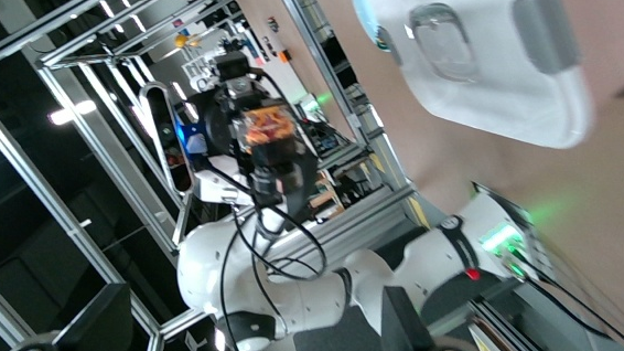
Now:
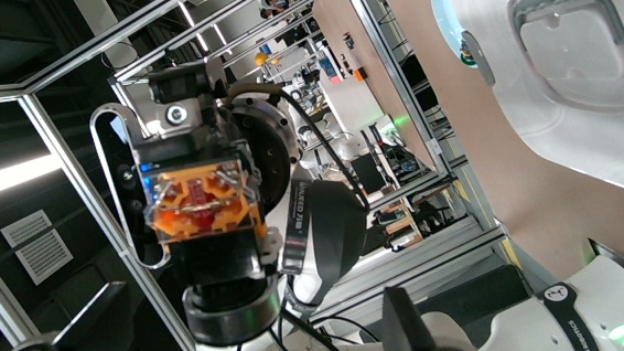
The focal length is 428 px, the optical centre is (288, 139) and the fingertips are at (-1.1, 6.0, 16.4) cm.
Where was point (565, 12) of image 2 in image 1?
[439, 22]
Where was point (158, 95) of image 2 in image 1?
[221, 75]
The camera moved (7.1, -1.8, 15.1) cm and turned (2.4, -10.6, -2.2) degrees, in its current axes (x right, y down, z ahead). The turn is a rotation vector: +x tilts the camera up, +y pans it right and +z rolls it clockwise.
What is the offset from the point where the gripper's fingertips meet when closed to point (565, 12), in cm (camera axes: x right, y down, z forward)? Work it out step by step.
Same point in image 1: (439, 22)
Lens distortion: small
Without the rotation = (439, 22) rotated by (-2.4, 10.6, 2.2) degrees = (538, 39)
Parallax in x = 538 - 565 = -27 px
Pixels from centre = 538 - 288 = 250 px
Depth = (focal length * move right - pixels from centre * move ahead) / parallax = (428 * 7.1 - 250 * 15.1) / (-27) = (3038.8 - 3775) / (-27) = -736.2 / (-27) = 27.3 cm
Right of the camera ~ 17.8 cm
Down from the camera ~ -8.2 cm
Offset = (right, down, depth) - fingertips = (17.8, -8.2, 27.3) - (-1.1, 6.0, 16.4) = (18.9, -14.2, 10.9) cm
Between the fingers? no
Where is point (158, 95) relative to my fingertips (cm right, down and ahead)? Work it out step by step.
Same point in image 1: (221, 75)
Lens distortion: small
Without the rotation = (221, 75) rotated by (-2.4, 10.6, 2.2) degrees = (303, 93)
Parallax in x = 303 - 158 = 145 px
Pixels from centre = 303 - 288 = 15 px
Depth = (focal length * move right - pixels from centre * move ahead) / parallax = (428 * 7.1 - 15 * 15.1) / 145 = (3038.8 - 226.5) / 145 = 2812.3 / 145 = 19.4 cm
Right of the camera = (x - centre x) * depth / focal length = (158 - 288) * 19.4 / 428 = -5.9 cm
Down from the camera = (y - centre y) * depth / focal length = (95 - 139) * 19.4 / 428 = -2.0 cm
Offset = (right, down, depth) - fingertips = (-5.9, -2.0, 19.4) - (-1.1, 6.0, 16.4) = (-4.8, -8.0, 3.0) cm
Between the fingers? no
